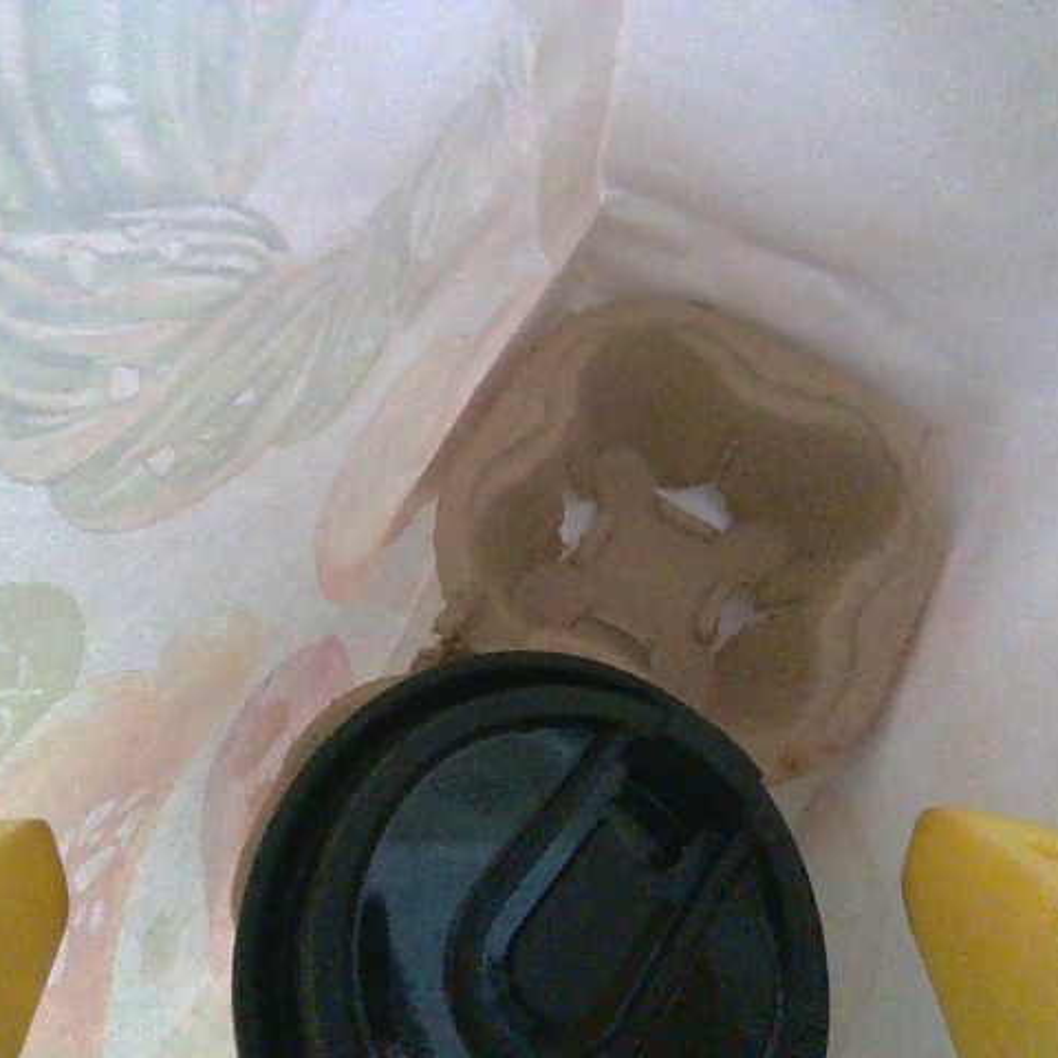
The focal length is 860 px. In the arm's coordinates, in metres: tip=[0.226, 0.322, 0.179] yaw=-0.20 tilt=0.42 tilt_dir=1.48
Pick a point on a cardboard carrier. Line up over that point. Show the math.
Cardboard carrier: pixel (695, 530)
Going straight down, the gripper lands at: (510, 639)
Gap right in the picture ≈ 0.054 m
Gap up in the picture ≈ 0.031 m
Picture right, in the arm's axes = (cos(yaw), sin(yaw)) = (cos(-0.20), sin(-0.20)) = (0.980, -0.199)
Picture up, in the arm's axes = (-sin(yaw), cos(yaw)) = (0.199, 0.980)
Move = gap right × picture right + gap up × picture up = 0.054 × (0.980, -0.199) + 0.031 × (0.199, 0.980) = (0.059, 0.020) m
Goal = tip + move = (0.226, 0.322) + (0.059, 0.020) = (0.285, 0.342) m
Distance to move = √(0.059² + 0.020²) = 0.062 m
Lined up already (within 0.02 m)? 0.062 ≥ 0.02, so no
